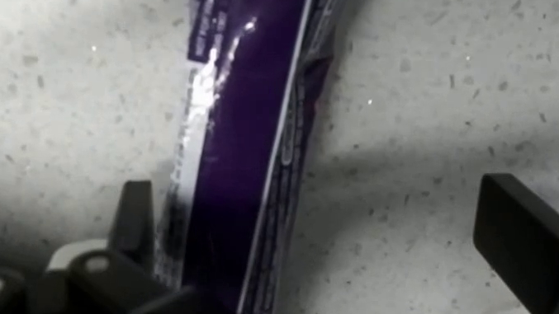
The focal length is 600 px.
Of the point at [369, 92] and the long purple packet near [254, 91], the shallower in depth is the long purple packet near [254, 91].
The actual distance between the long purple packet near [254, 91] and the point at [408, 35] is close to 5.5 centimetres.
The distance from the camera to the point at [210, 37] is 13.6 centimetres.
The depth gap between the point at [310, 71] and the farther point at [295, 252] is 4.3 centimetres.
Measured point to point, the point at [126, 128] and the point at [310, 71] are 5.7 centimetres apart.
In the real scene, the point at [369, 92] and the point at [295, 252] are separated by 5.5 centimetres, point to point.
